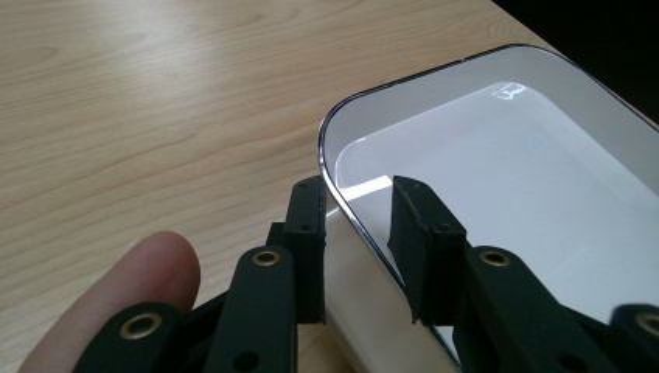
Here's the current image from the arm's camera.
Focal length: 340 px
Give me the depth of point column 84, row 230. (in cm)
Approximately 14.5 centimetres.

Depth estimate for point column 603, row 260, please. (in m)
0.140 metres.

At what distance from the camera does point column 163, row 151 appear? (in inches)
Depth: 6.9 inches.

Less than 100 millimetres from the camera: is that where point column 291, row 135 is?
nope

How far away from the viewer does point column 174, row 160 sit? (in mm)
Approximately 173 millimetres.

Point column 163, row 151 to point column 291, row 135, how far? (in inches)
It comes to 2.7 inches.

